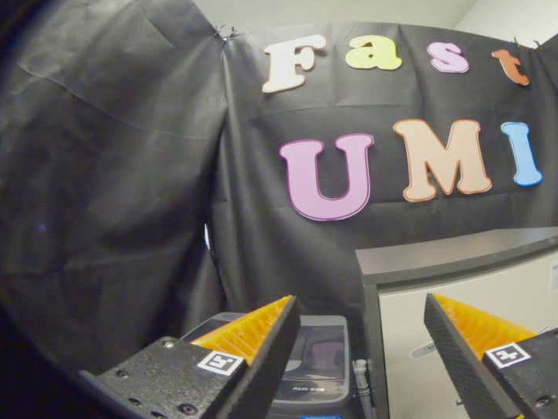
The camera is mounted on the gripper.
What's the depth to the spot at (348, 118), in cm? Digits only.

76.1

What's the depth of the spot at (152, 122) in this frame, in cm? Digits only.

64.1

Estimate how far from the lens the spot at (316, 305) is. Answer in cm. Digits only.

75.8

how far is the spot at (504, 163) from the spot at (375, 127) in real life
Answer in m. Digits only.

0.491

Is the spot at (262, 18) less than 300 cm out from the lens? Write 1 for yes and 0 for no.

1

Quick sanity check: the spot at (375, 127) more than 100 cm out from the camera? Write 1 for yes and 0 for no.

0

